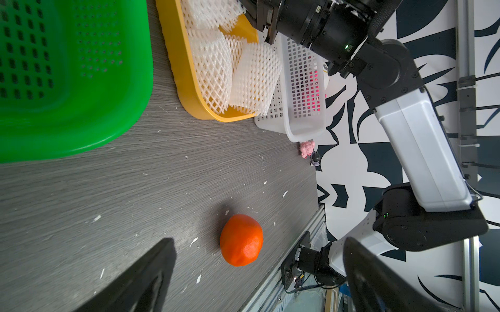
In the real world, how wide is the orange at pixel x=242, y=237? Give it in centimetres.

~7.1 cm.

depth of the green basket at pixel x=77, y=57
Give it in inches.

~6.6 in.

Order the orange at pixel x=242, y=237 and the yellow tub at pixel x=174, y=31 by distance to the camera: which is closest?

The yellow tub.

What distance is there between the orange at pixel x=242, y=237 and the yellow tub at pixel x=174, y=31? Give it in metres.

~0.289 m.

